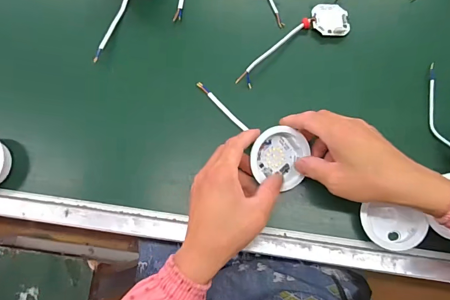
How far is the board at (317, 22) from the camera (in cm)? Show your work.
Endpoints: (236, 79), (348, 19)
Physical size ≈ 16.3 cm
Size in the image = √((348 - 236)² + (79 - 19)²) = 127 px
Focal length ≈ 340 px
Depth = focal length · physical size / size in the image = 340 · 16.3 / 127 = 43.6 cm
